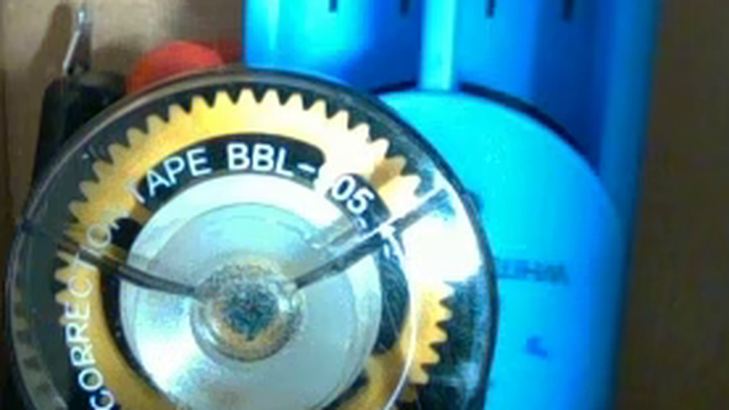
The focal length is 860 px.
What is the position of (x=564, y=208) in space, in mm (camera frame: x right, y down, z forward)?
(24, 0, 110)

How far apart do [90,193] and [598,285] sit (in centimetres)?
6.6

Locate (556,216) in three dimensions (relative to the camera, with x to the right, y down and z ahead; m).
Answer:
(0.023, 0.001, 0.110)

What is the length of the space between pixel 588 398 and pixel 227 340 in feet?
0.191

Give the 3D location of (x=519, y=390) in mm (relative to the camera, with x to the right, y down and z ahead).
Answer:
(20, 24, 114)

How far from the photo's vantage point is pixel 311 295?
0.248ft

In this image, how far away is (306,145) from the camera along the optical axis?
76 mm

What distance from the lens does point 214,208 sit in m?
0.076

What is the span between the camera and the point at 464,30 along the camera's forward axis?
0.114m

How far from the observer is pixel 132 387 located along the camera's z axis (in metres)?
0.075

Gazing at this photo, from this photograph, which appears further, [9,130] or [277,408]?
[9,130]

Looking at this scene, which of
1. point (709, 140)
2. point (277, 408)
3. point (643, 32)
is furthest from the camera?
point (709, 140)

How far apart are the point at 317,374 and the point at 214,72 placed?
29mm

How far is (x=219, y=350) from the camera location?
7.5cm

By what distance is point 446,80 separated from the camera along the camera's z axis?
0.365ft

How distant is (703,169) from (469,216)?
71mm

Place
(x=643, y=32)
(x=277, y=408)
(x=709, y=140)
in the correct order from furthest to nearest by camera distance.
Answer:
(x=709, y=140) → (x=643, y=32) → (x=277, y=408)

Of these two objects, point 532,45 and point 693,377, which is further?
point 693,377

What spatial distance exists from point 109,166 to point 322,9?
5.0 centimetres

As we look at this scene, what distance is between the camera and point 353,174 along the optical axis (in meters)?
0.076

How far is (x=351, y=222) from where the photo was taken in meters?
0.076

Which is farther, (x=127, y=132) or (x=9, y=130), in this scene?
(x=9, y=130)

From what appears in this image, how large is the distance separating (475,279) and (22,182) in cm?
10.0
